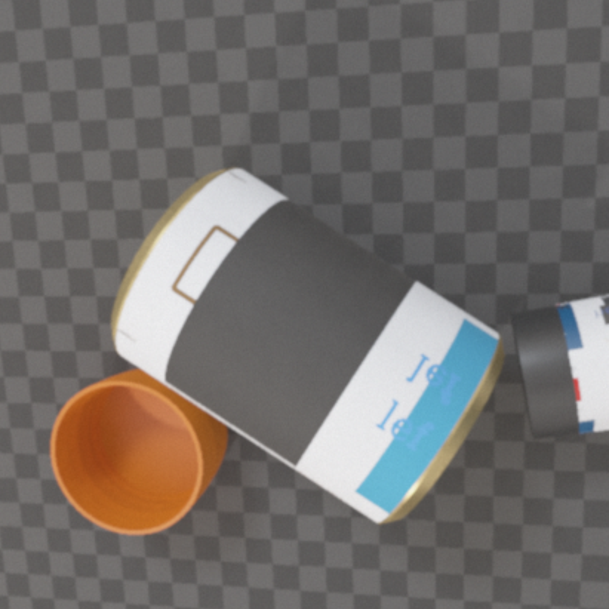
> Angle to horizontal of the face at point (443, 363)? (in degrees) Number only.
42
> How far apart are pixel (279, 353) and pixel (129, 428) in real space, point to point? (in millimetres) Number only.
118
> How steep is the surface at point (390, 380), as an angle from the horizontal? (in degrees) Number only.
22
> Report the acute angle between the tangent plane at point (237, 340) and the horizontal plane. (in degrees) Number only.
1
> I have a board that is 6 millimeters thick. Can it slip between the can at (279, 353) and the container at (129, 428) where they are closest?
yes
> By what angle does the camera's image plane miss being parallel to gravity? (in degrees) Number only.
75
